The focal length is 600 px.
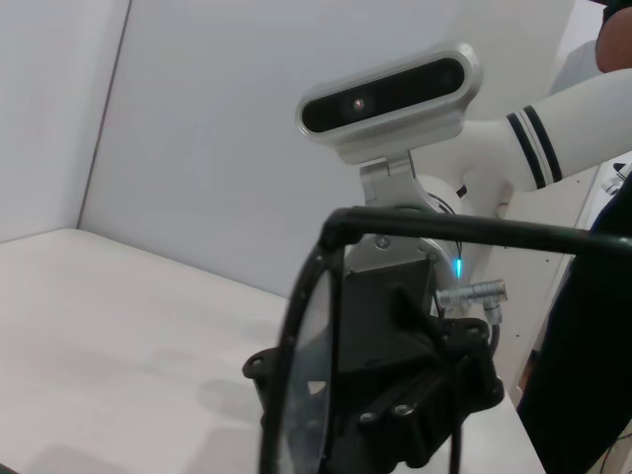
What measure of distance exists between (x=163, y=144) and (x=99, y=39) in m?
0.144

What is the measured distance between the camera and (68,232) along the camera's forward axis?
78.4 cm

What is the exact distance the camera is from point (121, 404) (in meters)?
0.431

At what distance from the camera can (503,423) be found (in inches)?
23.85

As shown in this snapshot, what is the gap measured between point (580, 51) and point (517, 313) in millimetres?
815

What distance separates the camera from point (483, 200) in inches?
70.83

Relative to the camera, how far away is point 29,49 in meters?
0.602

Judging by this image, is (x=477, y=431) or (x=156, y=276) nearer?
(x=477, y=431)

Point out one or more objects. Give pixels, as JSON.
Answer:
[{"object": "glasses", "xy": [306, 366]}]

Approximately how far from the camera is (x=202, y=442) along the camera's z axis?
0.417 m

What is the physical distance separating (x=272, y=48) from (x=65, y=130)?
266 millimetres

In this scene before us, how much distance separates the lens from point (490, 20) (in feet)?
5.078

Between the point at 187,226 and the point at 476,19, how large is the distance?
3.600ft

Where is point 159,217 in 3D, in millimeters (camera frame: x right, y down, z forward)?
(-199, -29, 799)

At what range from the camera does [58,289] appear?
59.6 cm

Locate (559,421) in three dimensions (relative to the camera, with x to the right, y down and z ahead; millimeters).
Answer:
(414, 302, 1007)

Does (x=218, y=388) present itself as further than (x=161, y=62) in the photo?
No
